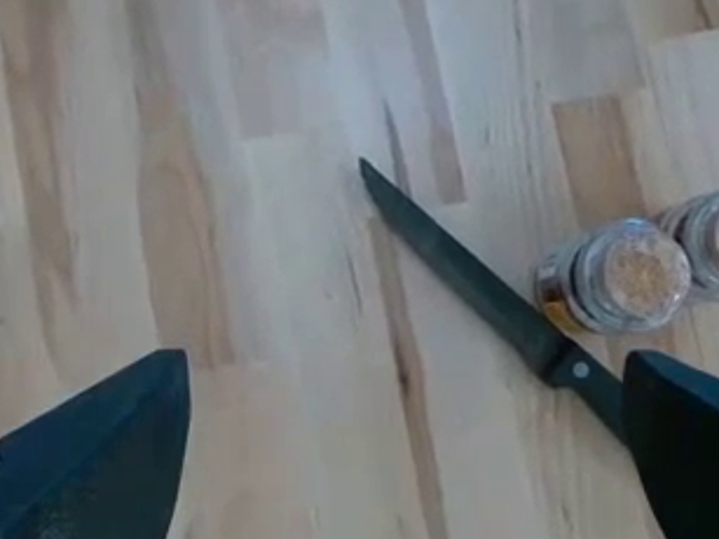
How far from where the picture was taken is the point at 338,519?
29.6 cm

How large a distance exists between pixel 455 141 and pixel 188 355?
139 millimetres

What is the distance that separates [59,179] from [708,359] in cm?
27.4

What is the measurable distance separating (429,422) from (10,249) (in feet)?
0.587

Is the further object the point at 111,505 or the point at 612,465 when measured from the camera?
the point at 612,465

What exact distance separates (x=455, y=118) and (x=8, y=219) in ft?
0.608

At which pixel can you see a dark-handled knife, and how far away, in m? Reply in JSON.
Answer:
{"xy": [485, 296], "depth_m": 0.304}

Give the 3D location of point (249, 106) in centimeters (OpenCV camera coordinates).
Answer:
(-4.6, -6.7, 30.8)

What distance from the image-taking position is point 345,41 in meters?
0.315

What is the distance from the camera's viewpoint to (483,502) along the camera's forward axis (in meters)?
0.302

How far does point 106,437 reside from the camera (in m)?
0.077

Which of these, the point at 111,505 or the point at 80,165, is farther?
the point at 80,165

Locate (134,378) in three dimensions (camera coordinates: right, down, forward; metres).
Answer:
(-0.028, 0.013, 0.093)

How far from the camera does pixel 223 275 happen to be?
0.301m

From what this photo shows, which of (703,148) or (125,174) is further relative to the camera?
(703,148)

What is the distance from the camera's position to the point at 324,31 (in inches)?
12.39

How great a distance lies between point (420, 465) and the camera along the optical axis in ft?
0.988

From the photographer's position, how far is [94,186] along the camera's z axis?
299 millimetres
